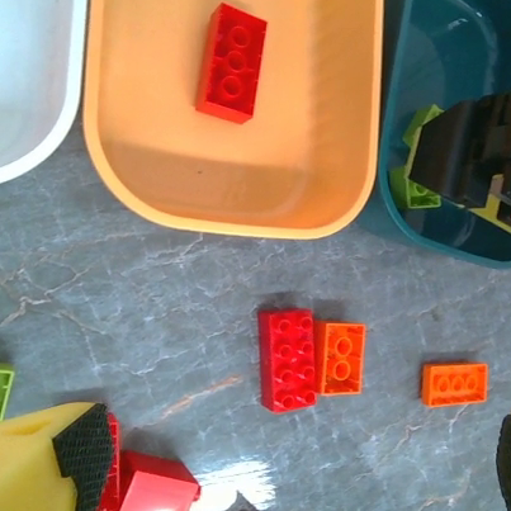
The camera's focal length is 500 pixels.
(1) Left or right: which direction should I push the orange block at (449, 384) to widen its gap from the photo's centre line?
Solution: right
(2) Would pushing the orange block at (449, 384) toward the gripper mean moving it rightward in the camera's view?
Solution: no
